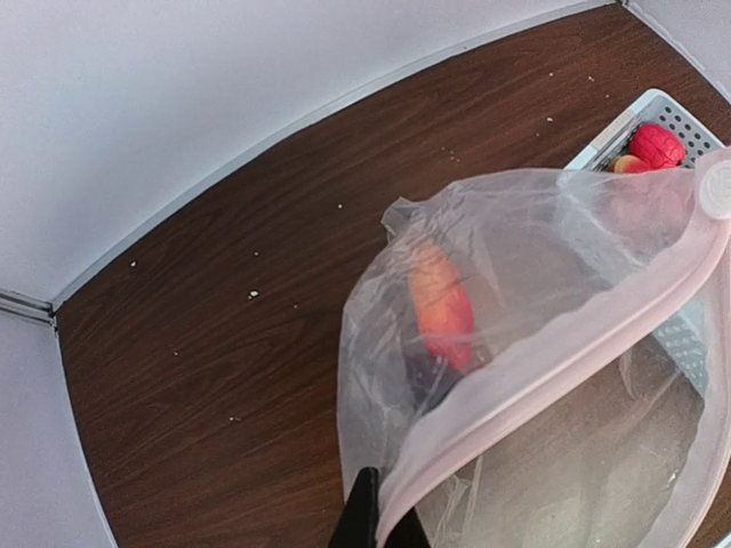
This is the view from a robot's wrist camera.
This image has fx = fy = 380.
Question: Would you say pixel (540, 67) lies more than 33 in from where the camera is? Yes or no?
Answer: no

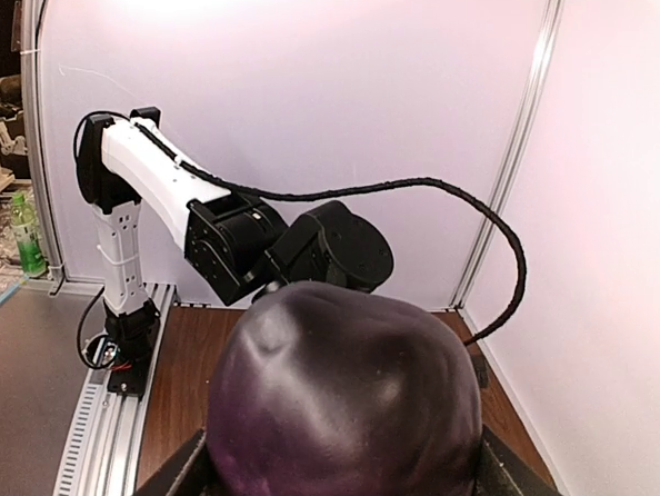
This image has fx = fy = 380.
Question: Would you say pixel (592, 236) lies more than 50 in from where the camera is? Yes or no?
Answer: no

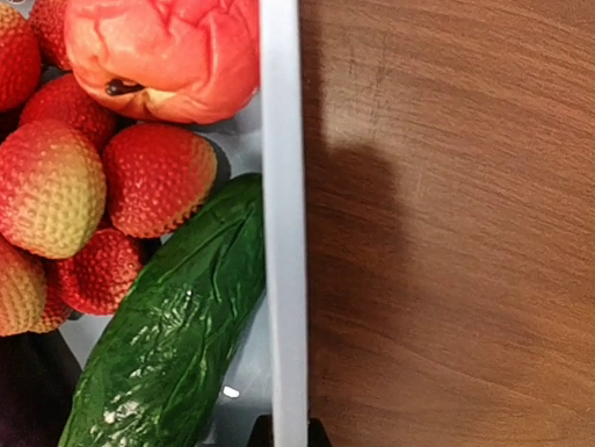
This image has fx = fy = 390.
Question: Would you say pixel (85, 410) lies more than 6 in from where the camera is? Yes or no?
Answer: no

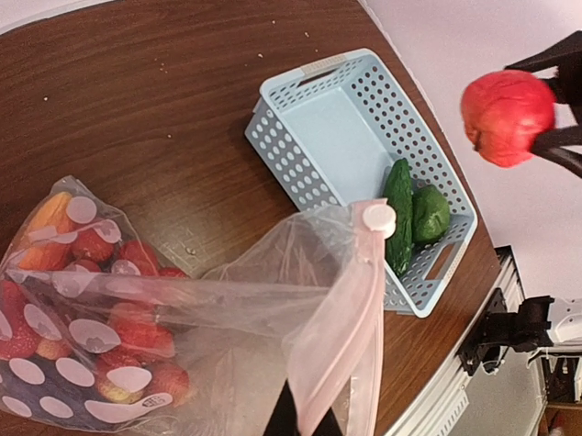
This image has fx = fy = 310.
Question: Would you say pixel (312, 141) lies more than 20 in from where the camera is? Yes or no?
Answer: no

